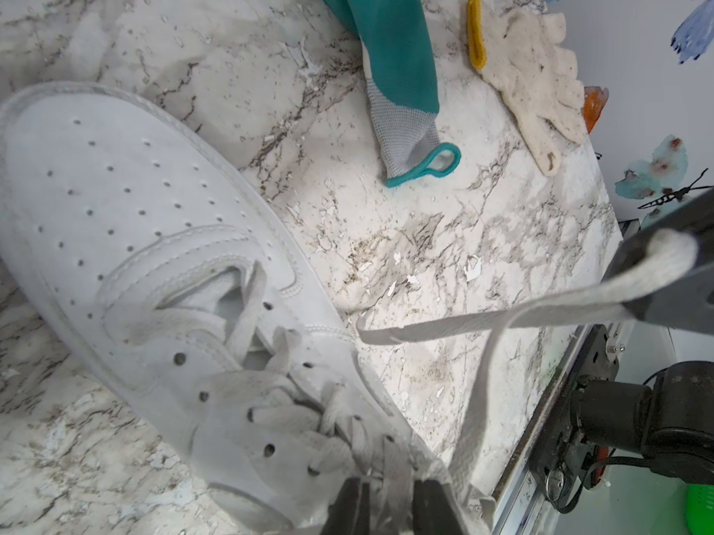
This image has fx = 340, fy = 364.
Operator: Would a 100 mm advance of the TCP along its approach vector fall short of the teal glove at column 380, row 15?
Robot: yes
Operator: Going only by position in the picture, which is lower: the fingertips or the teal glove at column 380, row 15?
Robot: the fingertips
